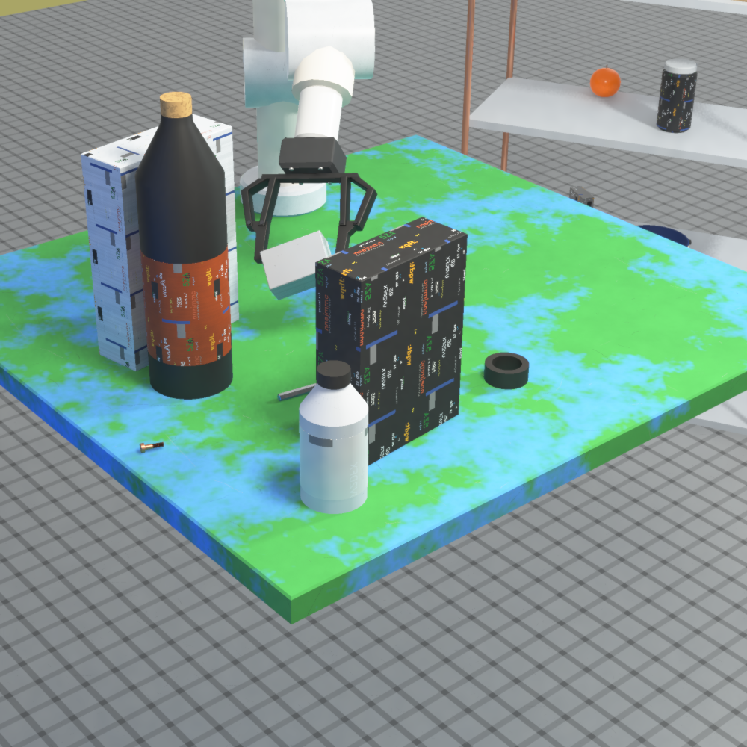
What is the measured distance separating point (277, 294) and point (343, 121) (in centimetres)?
350.6

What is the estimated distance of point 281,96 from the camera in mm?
1839

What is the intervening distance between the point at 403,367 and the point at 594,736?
4.048 ft

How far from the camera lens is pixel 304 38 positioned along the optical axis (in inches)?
62.66

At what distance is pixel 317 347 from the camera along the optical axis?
1.357 metres

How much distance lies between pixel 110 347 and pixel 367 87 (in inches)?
152.59

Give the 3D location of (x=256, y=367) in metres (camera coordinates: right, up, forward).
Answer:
(-0.126, 0.007, 1.555)

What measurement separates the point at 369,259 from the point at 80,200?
3.166 meters

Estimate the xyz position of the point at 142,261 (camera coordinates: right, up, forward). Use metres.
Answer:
(-0.232, 0.113, 1.444)

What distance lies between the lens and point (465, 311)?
5.500 ft

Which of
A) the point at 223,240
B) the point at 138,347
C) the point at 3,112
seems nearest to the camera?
the point at 223,240

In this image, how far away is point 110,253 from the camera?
1491 mm

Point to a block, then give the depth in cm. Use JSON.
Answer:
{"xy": [294, 264], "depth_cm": 153.7}

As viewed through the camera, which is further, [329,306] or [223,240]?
[223,240]

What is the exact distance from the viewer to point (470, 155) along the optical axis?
15.438ft

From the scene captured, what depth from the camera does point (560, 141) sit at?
189.95 inches

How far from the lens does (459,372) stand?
4.744ft

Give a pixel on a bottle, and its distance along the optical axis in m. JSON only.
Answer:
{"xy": [184, 258], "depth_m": 1.414}

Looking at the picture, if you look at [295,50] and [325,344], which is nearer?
[325,344]
